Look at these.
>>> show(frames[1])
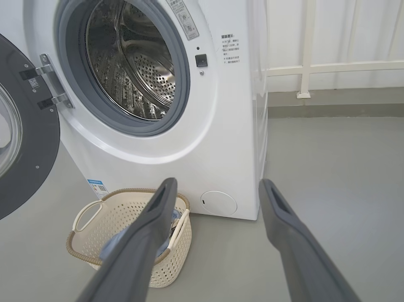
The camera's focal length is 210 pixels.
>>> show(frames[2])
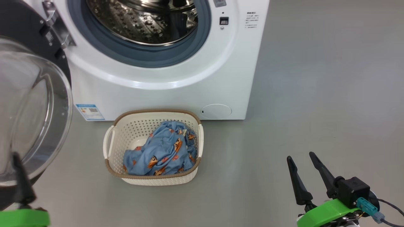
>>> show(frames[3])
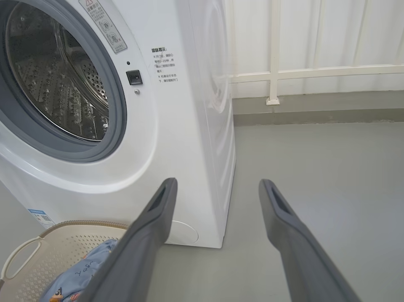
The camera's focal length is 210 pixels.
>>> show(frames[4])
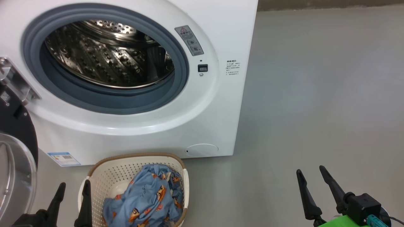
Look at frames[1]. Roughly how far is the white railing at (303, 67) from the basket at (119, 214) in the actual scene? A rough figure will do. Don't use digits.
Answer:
one thousand seventy millimetres
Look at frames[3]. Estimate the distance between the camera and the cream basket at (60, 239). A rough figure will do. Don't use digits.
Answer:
five hundred forty millimetres
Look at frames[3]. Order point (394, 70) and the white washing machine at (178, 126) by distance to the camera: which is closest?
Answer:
the white washing machine at (178, 126)
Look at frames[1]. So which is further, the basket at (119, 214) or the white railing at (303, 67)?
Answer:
the white railing
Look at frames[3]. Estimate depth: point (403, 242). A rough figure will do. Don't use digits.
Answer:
four hundred sixty-four millimetres
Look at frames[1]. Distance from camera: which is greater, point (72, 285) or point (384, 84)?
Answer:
point (384, 84)
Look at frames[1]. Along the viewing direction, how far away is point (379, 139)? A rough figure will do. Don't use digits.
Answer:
eight hundred ten millimetres
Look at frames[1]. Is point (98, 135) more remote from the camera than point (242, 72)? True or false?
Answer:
true
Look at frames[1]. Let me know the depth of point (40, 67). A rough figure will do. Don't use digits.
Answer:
four hundred ninety-one millimetres
